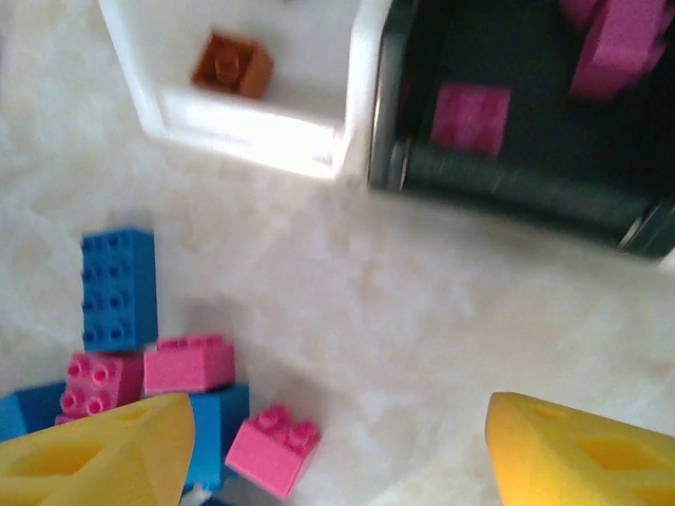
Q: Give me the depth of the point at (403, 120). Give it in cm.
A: 16.6 centimeters
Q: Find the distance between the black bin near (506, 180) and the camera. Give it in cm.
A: 16.2 centimeters
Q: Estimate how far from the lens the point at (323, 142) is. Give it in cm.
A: 18.1 centimeters
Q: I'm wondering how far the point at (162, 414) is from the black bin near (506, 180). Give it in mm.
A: 143 millimeters
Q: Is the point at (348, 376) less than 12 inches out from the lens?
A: yes
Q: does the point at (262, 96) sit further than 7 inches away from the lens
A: yes
